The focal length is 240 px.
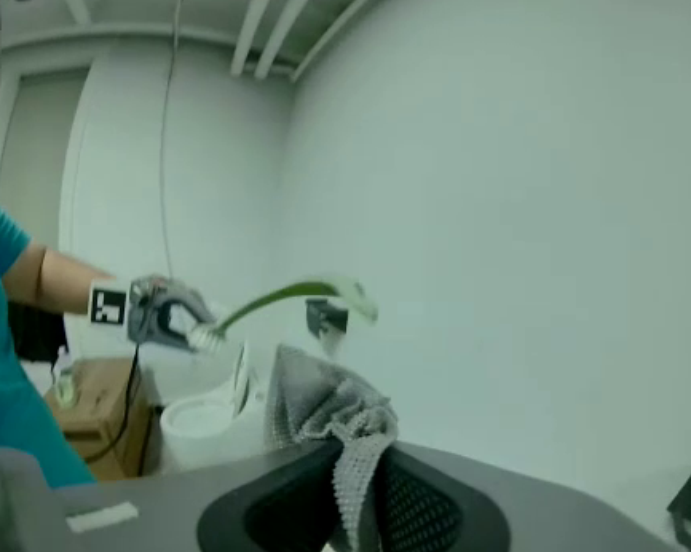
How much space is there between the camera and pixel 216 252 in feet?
5.404

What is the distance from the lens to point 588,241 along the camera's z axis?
285mm

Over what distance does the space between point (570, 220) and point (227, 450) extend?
1531mm

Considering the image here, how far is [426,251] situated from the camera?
0.588 m

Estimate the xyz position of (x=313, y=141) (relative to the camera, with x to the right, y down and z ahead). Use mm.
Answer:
(-179, -737, 1270)

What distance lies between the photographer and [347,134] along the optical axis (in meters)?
0.971

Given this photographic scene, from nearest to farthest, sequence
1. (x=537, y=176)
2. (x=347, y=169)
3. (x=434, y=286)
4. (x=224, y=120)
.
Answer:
(x=537, y=176) → (x=434, y=286) → (x=347, y=169) → (x=224, y=120)

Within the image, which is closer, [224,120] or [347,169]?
[347,169]

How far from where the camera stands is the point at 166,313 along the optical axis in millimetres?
355

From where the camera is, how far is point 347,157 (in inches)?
37.63

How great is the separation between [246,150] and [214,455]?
191.8 cm

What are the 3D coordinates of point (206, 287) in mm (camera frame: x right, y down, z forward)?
(-1001, 60, 1638)

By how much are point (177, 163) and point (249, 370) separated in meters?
1.443

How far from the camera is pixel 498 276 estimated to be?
42.2 cm

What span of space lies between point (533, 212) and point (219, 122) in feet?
6.376

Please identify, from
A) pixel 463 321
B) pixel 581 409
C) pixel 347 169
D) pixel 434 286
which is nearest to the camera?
pixel 581 409

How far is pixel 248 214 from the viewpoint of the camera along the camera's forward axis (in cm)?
172.0

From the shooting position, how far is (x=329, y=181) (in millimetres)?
1067

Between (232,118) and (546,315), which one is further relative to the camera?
(232,118)

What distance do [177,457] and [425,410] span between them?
129.7cm

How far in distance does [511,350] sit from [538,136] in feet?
1.376

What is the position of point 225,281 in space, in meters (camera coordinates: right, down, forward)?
(-0.874, 0.021, 1.696)

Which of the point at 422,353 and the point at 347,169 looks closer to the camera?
the point at 422,353
